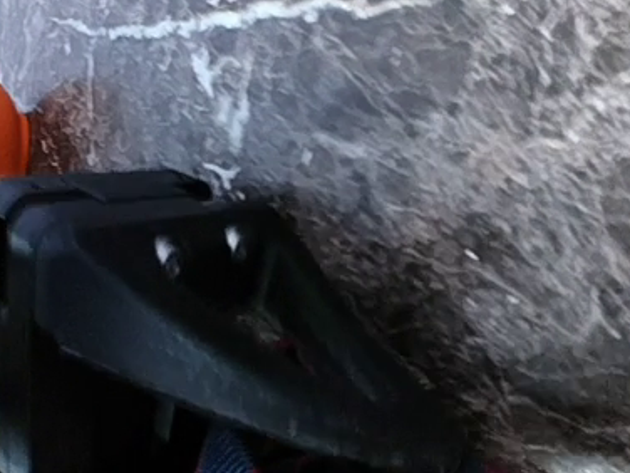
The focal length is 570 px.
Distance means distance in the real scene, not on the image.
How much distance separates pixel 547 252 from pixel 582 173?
15 millimetres

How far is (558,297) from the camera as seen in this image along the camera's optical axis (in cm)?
9.1

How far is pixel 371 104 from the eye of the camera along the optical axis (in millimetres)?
122

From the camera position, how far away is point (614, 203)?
0.273 ft

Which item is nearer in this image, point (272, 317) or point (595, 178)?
point (595, 178)

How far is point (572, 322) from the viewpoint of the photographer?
0.09 m

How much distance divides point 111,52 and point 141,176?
125 mm

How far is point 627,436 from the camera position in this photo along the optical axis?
0.08m

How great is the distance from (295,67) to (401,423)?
9.0 cm

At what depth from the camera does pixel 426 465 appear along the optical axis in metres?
0.09

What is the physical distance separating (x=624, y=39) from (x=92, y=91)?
229mm

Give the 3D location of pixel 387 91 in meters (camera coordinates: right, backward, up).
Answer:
(0.016, -0.118, 0.031)

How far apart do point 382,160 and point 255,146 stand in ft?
0.15

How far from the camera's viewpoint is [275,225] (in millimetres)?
132

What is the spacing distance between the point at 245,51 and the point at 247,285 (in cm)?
7.0

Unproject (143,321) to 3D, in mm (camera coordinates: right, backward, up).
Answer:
(-27, -89, -14)

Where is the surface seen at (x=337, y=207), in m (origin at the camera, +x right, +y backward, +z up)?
(0.005, -0.130, 0.007)

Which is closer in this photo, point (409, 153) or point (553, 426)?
point (553, 426)

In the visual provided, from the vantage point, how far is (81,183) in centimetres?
11.8

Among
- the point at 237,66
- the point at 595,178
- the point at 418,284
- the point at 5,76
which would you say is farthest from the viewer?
the point at 5,76

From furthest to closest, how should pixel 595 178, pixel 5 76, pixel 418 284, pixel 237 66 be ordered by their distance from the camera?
1. pixel 5 76
2. pixel 237 66
3. pixel 418 284
4. pixel 595 178

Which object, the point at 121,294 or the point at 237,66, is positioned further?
the point at 237,66

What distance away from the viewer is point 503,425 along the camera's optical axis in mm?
98
